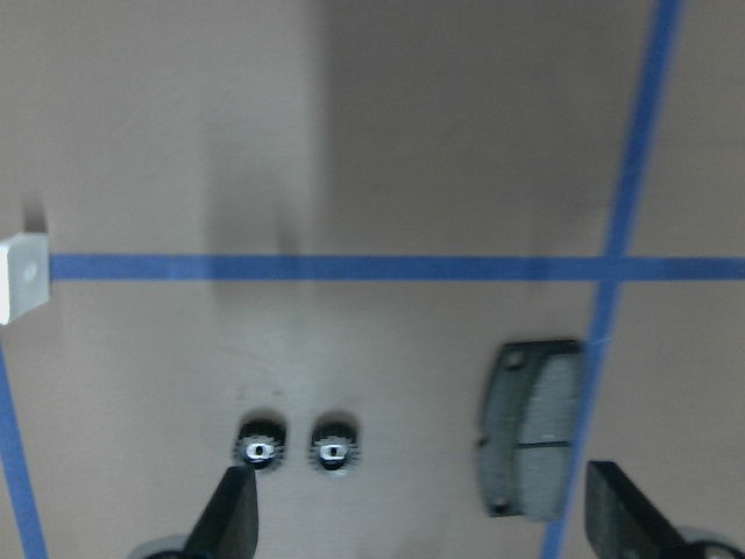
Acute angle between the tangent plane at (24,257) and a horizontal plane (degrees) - 88 deg
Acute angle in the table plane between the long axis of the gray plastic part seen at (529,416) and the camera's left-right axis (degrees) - 90 deg
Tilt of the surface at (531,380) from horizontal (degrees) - 16 deg
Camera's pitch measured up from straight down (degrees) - 21 deg
